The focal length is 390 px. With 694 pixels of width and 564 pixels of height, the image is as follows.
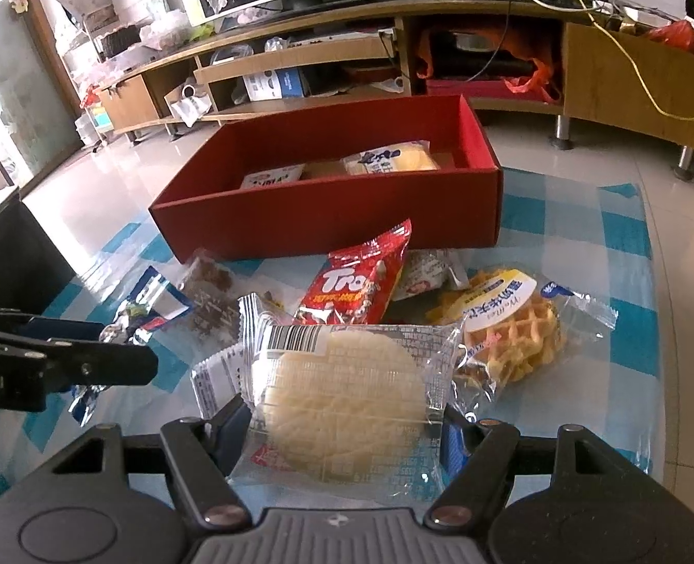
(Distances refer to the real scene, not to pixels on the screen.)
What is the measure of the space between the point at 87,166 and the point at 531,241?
2.301 m

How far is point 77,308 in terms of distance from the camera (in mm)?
347

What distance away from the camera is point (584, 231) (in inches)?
11.05

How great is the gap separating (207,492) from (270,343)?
6.6 centimetres

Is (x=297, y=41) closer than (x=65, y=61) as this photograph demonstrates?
Yes

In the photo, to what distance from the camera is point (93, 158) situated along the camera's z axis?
186.9cm

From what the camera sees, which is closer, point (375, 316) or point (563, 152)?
point (375, 316)

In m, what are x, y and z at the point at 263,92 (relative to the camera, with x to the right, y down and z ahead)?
(-0.272, -0.638, 1.158)

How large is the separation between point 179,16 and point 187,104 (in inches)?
17.79

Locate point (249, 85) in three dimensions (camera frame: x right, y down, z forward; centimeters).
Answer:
(-32.4, -67.5, 116.5)

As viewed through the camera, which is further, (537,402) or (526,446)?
(537,402)

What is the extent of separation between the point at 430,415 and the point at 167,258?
1.092 feet

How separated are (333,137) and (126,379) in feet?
1.183

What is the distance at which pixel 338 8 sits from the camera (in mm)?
928

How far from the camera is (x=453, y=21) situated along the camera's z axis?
2.607 feet

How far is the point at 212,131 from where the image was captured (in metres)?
1.453

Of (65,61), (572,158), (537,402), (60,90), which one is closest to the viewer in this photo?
(537,402)

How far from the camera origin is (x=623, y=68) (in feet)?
1.894

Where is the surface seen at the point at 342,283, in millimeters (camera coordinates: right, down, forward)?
(-3, 1, 256)

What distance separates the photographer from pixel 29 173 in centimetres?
199.5

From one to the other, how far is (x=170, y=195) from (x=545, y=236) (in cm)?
32.8

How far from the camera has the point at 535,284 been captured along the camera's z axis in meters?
0.208

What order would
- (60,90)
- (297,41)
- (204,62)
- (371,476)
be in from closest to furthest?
1. (371,476)
2. (297,41)
3. (204,62)
4. (60,90)
